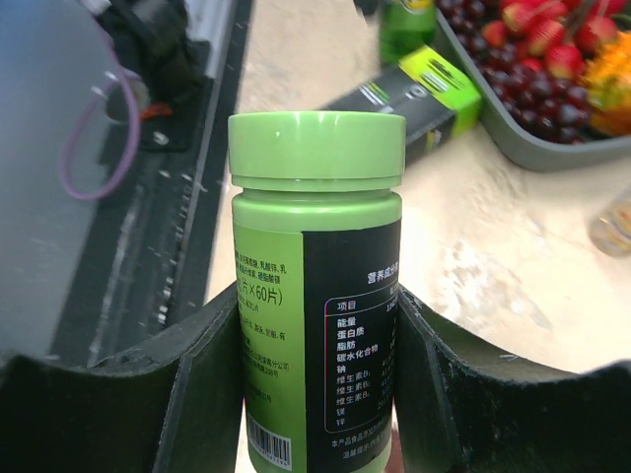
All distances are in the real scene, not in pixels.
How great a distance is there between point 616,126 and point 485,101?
13.4 cm

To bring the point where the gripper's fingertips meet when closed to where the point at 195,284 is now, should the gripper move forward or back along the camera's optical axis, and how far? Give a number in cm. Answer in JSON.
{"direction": "forward", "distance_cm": 26.2}

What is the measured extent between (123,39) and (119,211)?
0.609ft

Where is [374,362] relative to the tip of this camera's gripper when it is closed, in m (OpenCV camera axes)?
(0.015, 0.015, -0.043)

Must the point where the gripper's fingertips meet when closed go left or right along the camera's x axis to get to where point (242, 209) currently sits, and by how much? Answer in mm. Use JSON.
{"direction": "left", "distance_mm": 19}

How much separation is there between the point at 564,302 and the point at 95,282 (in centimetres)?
47.9

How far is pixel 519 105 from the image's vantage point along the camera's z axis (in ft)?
1.369

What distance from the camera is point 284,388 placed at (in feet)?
0.342

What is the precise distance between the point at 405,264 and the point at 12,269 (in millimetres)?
433

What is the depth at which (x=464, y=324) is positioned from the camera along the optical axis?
1.210 feet

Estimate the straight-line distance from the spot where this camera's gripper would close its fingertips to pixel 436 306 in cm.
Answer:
25.9

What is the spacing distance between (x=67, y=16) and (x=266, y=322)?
2.504 feet

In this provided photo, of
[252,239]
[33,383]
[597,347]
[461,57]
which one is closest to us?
[33,383]

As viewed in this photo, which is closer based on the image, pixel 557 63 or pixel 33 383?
pixel 33 383

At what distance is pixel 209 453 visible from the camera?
9.0 cm

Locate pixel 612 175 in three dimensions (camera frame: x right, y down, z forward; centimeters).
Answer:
(32.0, -7.4, 42.4)

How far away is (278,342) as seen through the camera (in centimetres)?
10.1

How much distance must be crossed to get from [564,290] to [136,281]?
0.436 m

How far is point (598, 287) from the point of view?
37.3 centimetres

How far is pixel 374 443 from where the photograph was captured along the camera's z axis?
0.377 feet

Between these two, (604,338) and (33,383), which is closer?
(33,383)

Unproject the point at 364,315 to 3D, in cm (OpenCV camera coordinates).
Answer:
(1.1, 1.9, 10.0)

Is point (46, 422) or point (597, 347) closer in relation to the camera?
point (46, 422)

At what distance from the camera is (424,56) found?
1.487 ft

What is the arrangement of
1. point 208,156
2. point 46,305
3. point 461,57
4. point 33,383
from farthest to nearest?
point 208,156 > point 461,57 > point 46,305 > point 33,383

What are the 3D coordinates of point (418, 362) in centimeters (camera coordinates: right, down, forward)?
(2.4, 3.0, 9.8)

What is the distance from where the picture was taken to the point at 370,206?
0.094 metres
